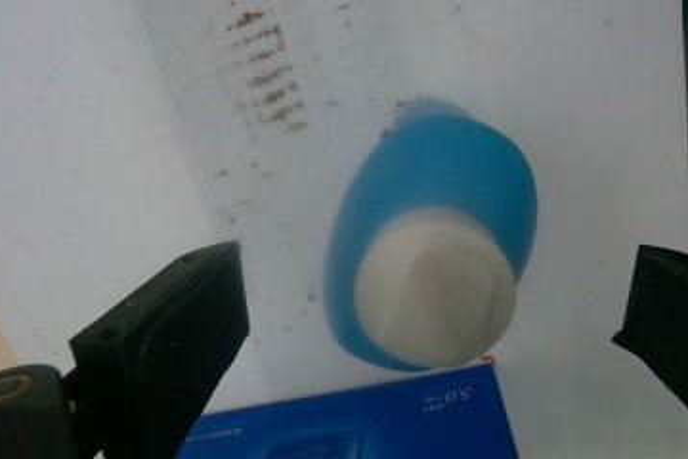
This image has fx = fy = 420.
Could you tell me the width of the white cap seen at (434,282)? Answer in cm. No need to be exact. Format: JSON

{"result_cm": 3}

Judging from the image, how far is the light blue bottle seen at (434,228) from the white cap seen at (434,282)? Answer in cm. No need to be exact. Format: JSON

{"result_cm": 1}

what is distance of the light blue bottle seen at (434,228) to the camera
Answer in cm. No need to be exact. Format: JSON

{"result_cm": 8}

